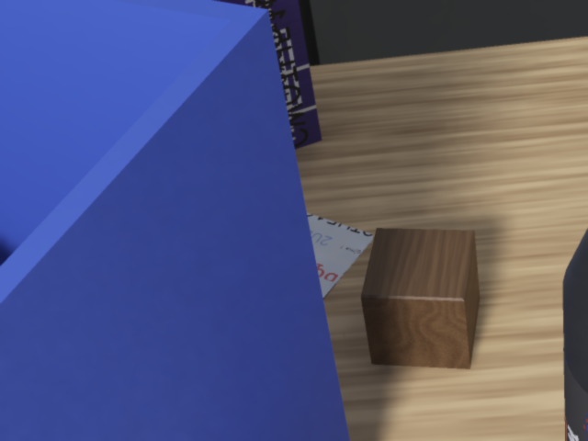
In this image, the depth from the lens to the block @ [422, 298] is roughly 20.0 inches.
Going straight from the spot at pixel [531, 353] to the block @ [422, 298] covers 2.3 inches.
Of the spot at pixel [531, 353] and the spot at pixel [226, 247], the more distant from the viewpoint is the spot at pixel [531, 353].
